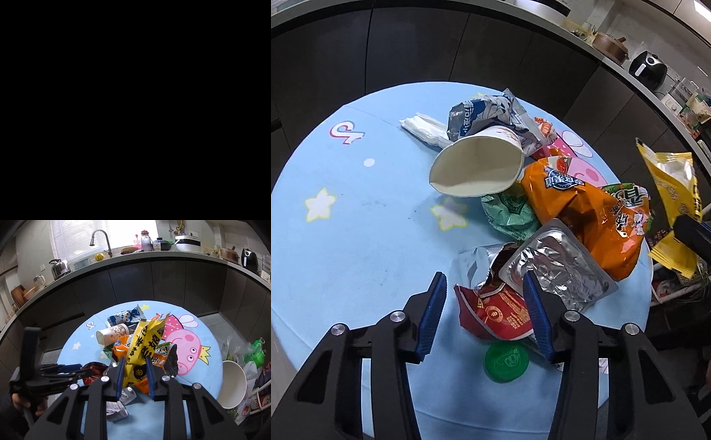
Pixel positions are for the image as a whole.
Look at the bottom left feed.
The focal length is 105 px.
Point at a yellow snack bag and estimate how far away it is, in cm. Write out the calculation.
Pixel: (145, 342)
Endpoints: (130, 344), (153, 353)
Apparent size = √((153 - 130)² + (353 - 344)²) = 25 px
Actual size ≈ 3.0 cm
Distance from the camera = focal length × actual size / apparent size = 105 × 3.0 / 25 = 12.6 cm
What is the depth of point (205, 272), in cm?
76.4
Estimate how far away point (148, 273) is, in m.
0.753
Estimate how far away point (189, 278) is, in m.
0.811
